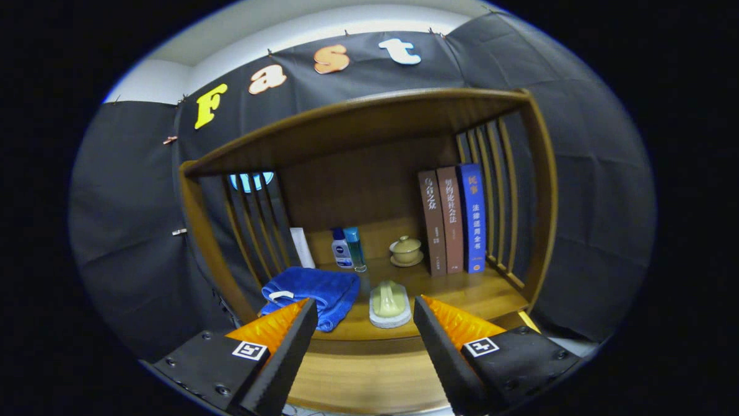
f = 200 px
Measure the straight-line distance from the pale scrub brush located at (390, 304) to the folded blue towel located at (313, 291). (Unit: cm) Format: JSON
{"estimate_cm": 14.7}
Estimate how far from the lens the pale scrub brush located at (390, 304) is. (Unit: cm) Format: JSON
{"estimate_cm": 29.6}
what's the real distance the wooden top shelf located at (360, 122) to the saucer located at (407, 263)
(Unit: cm) Format: JSON
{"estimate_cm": 39.3}
Who's closer to the camera, the folded blue towel located at (313, 291) or the wooden top shelf located at (360, 122)? Format: JSON
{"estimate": "wooden top shelf"}
